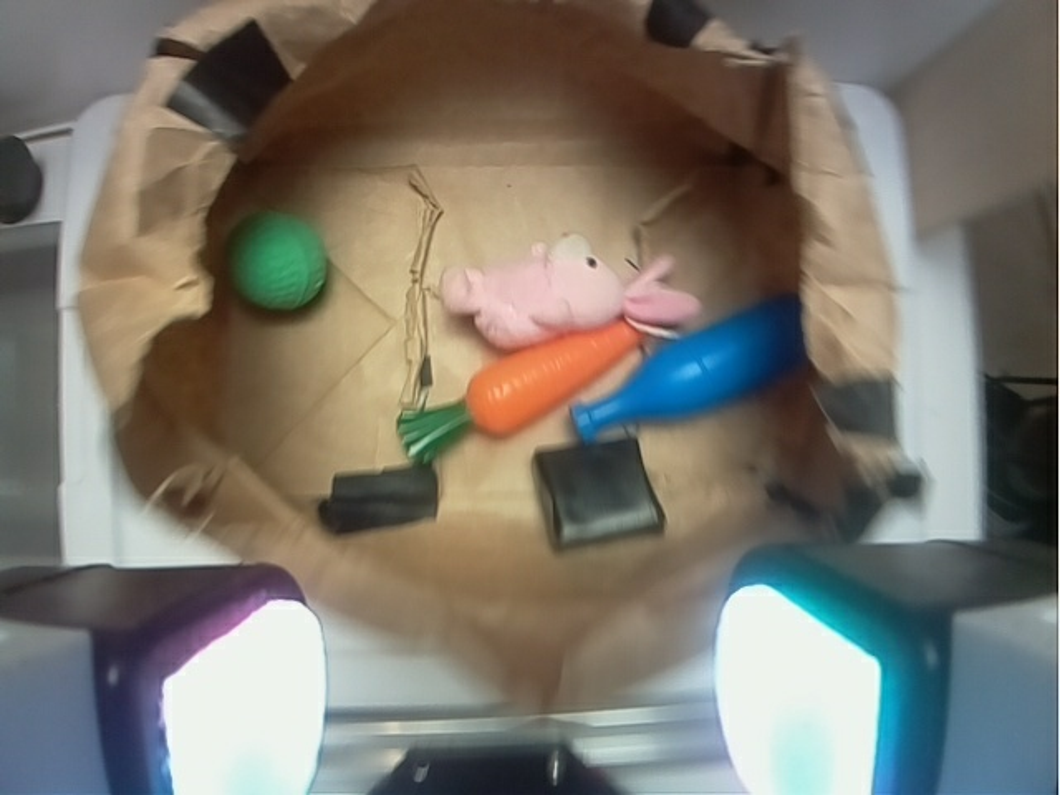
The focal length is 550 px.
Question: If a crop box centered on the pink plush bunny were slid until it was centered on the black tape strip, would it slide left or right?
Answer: Left

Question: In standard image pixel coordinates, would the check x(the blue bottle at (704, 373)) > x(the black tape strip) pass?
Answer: Yes

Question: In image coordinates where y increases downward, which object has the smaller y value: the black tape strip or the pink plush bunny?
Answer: The pink plush bunny

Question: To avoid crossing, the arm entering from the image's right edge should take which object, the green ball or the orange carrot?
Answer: The orange carrot

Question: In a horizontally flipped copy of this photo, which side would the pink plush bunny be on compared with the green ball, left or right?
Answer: Left

